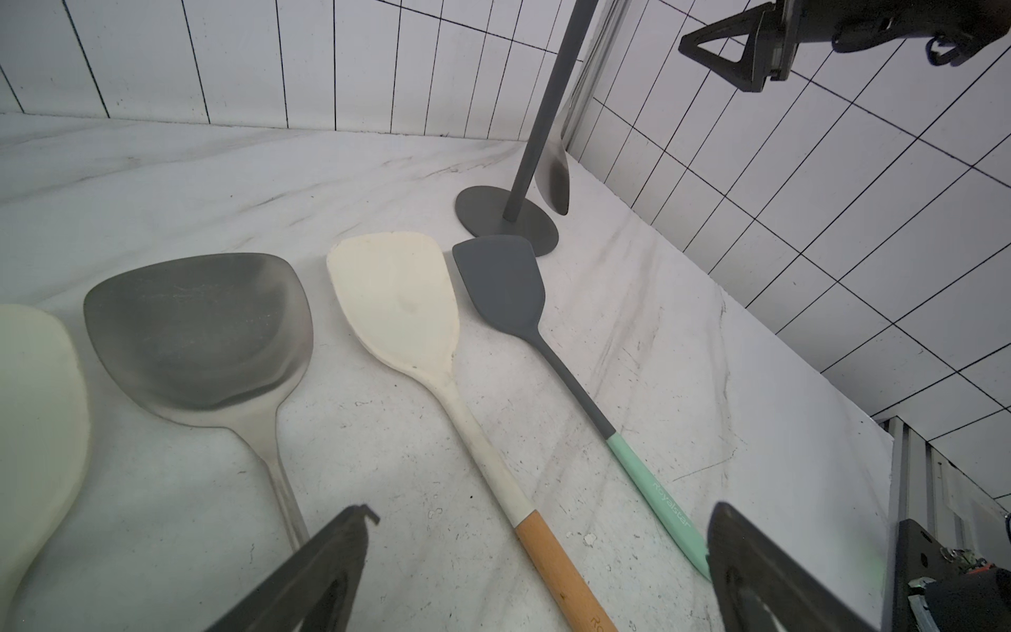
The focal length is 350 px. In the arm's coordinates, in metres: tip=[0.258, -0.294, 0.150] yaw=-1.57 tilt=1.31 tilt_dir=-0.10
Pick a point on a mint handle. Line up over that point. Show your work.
Mint handle: at (661, 507)
Spot straight below the gripper: (428, 617)
Error right in the picture ~ 0.157 m
Error up in the picture ~ 0.069 m
Picture right, in the arm's axes = (cos(yaw), sin(yaw)) = (cos(-1.57), sin(-1.57)) = (0.001, -1.000)
Picture up, in the arm's axes = (-sin(yaw), cos(yaw)) = (1.000, 0.001)
Move = error right * picture right + error up * picture up = 0.157 * (0.001, -1.000) + 0.069 * (1.000, 0.001) = (0.069, -0.157) m
Target = tip + move = (0.258, -0.294) + (0.069, -0.157) = (0.327, -0.451) m
Distance to move = sqrt(0.069**2 + (-0.157)**2) = 0.171 m
Already lined up (within 0.02 m)? 0.171 >= 0.02, so no
